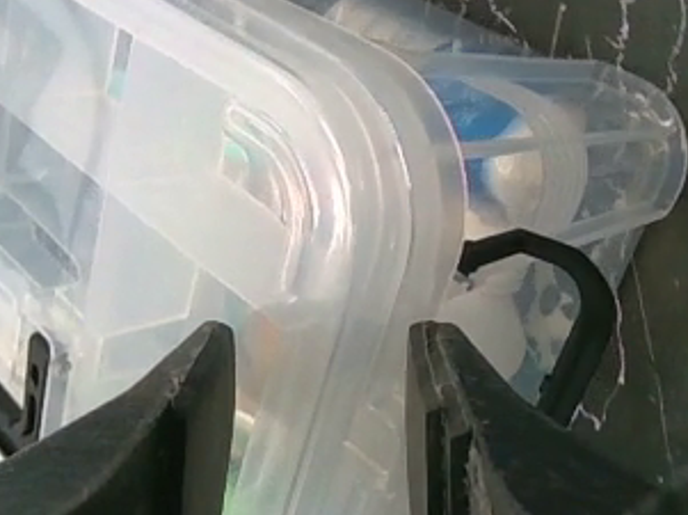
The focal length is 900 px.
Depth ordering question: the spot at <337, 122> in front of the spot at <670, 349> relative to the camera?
Yes.
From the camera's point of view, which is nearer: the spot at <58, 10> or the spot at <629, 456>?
The spot at <58, 10>.
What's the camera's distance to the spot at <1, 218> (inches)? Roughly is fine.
9 inches.
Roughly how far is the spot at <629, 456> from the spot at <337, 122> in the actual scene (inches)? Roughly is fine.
6 inches.
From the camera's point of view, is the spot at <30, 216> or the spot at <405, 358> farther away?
The spot at <30, 216>.
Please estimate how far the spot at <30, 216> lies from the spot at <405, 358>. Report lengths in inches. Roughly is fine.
4 inches.
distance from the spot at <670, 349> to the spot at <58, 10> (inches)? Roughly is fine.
7 inches.
